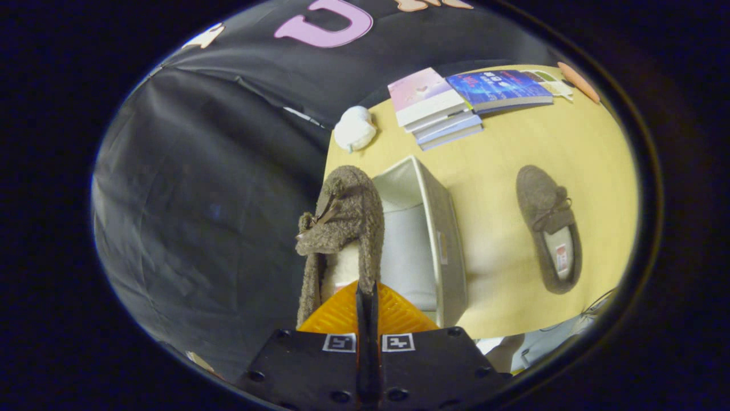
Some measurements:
**Depth ordering question: the grey storage box @ column 439, row 240 in front of point column 339, row 148 relative to the camera?**
Yes

**Calculate the distance from point column 353, row 97 to the grey storage box @ column 439, row 240. In cm, please. No need to be exact.**
81 cm

**Point column 416, row 221 nearer to the lens than point column 267, row 231?**
Yes

**What's the distance from my viewpoint to the yellow table @ column 513, row 148? In cm, please. No need to be exact.**
28 cm

